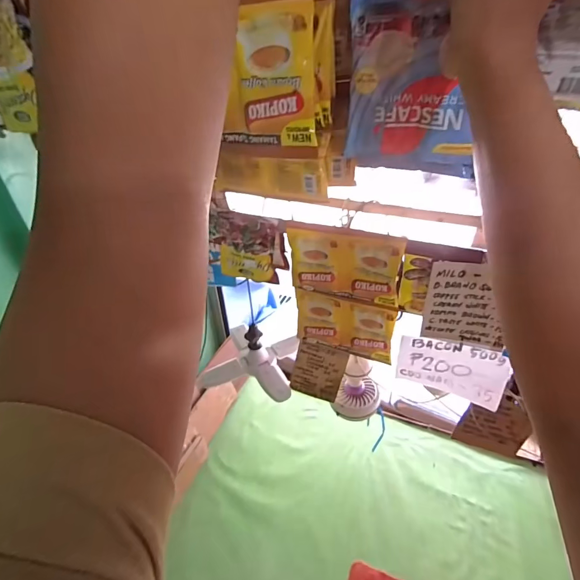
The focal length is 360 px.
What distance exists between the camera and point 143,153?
14.0 centimetres

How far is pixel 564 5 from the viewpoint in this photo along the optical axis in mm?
291

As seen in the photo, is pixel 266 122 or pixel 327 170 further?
pixel 327 170

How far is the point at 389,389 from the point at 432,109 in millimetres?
1200

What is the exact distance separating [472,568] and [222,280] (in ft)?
3.265

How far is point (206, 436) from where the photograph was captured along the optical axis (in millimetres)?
1189

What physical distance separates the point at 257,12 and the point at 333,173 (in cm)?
18.7

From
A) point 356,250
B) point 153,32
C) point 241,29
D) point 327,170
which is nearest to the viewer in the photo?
point 153,32

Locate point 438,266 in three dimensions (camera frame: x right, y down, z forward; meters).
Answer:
(0.181, -0.028, 0.440)

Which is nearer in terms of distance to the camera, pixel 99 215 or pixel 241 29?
pixel 99 215

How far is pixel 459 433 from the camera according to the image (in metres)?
0.848

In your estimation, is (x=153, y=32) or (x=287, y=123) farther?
(x=287, y=123)

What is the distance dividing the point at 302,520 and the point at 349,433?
0.300 meters

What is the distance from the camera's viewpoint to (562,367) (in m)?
0.216

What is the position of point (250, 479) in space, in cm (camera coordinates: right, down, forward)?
(-12.4, 60.5, 114.7)

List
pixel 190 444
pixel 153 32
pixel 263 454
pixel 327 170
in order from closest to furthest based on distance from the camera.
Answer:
pixel 153 32, pixel 327 170, pixel 190 444, pixel 263 454

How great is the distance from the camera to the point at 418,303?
0.487 metres

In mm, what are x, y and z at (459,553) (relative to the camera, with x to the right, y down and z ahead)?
(461, 716, 980)

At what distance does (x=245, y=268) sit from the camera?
22.54 inches

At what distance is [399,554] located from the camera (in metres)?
0.939

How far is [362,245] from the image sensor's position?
47.9 cm

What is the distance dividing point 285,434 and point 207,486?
29.8 centimetres

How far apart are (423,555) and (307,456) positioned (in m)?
0.414
